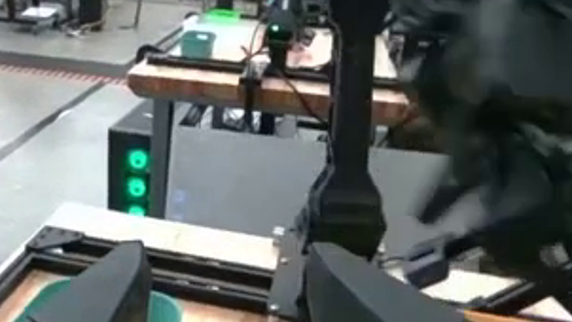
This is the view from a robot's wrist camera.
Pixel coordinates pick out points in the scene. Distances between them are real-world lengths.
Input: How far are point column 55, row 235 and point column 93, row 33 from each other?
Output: 227.3 inches
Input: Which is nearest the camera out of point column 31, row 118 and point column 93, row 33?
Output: Point column 31, row 118
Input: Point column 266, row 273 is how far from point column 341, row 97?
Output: 9.8 inches
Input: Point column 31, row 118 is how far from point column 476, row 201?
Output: 151.3 inches
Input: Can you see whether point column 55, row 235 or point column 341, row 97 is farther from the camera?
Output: Point column 55, row 235
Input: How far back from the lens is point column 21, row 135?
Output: 138.3 inches
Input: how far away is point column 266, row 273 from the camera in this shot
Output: 30.8 inches
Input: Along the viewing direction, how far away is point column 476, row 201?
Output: 16.0 inches
